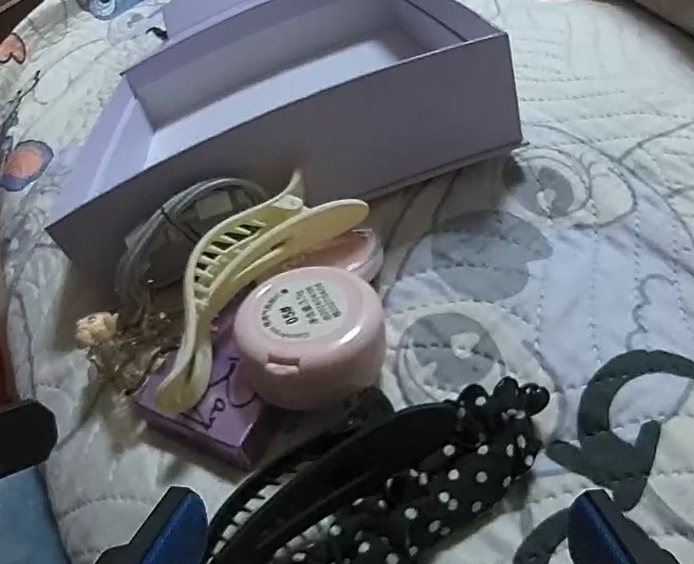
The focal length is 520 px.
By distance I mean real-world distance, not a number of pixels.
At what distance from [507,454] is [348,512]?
0.048 meters

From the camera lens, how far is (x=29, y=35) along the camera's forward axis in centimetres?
63.4

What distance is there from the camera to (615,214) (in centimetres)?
20.7

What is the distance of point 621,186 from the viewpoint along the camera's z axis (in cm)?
21.7

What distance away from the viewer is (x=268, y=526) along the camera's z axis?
0.132 metres

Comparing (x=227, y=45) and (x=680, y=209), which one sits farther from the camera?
(x=227, y=45)

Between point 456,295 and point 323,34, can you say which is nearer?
point 456,295

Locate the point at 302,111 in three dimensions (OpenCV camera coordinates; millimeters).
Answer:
(-18, -69, 203)

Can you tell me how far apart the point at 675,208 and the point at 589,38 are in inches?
6.93

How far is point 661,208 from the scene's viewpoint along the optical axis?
202 mm

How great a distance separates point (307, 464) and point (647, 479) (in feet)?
0.339

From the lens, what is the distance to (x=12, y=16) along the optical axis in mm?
1206

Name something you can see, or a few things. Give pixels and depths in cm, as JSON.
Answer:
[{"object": "open lilac box", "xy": [364, 120], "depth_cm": 21.1}, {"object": "pink round compact", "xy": [313, 330], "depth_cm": 15.8}, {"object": "purple flat case", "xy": [204, 422], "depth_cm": 16.4}, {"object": "polka-dot scrunchie", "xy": [391, 514], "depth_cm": 12.7}]

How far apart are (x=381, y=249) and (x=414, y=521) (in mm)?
115

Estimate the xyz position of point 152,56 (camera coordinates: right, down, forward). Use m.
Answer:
(-0.155, -0.182, 0.366)

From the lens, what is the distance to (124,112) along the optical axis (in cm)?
34.6

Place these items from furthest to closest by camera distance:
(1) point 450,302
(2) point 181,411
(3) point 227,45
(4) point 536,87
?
(3) point 227,45
(4) point 536,87
(1) point 450,302
(2) point 181,411

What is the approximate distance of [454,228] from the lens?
0.219m
